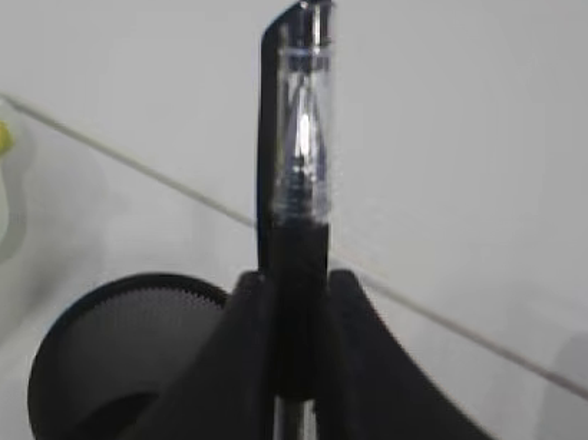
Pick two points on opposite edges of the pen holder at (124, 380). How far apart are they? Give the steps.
True size ~ 7.4 cm
Opposite edges: (33, 436), (185, 275)
Size in the image = sqrt((185 - 33)**2 + (436 - 275)**2) = 221 px
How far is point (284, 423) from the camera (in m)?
0.114
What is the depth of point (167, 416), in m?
0.076
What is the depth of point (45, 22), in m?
0.518
